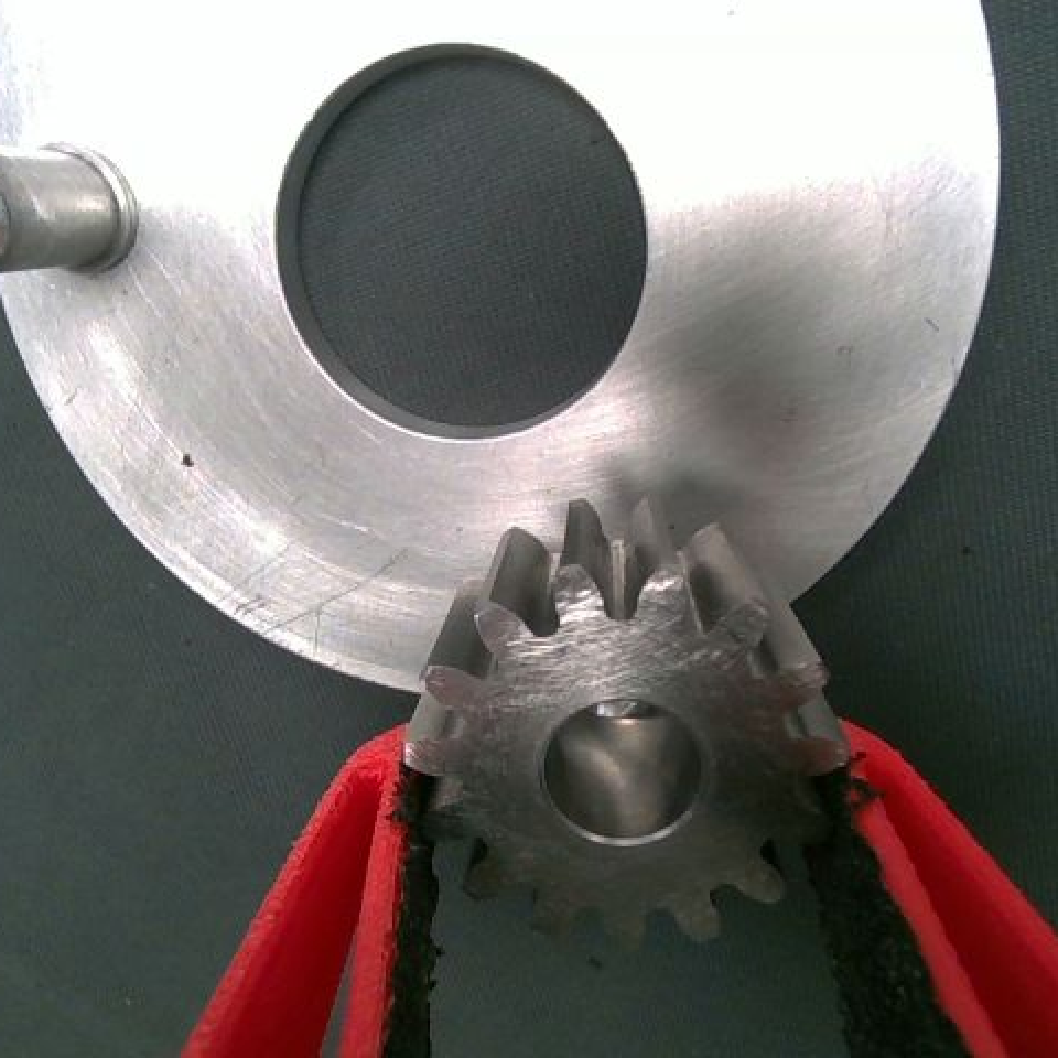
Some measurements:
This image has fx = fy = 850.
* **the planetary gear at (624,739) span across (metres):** 0.038
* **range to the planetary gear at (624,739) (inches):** 3.3
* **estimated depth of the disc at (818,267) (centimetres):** 10.8
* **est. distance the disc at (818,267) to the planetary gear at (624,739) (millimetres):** 66
